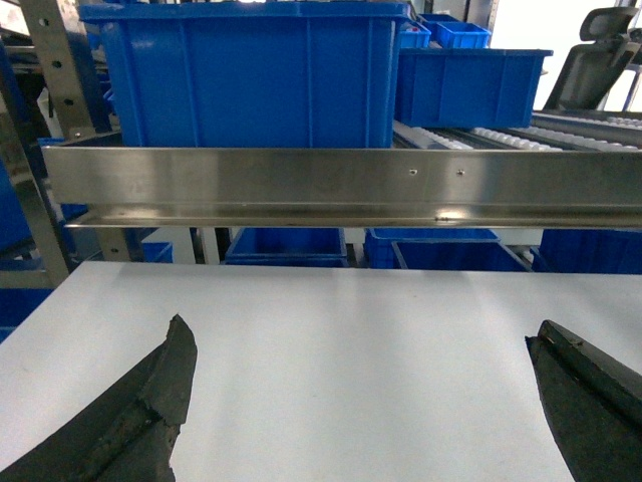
From the fingertips, the distance to the deep blue plastic crate at (224, 74) comes to 43.1 centimetres.
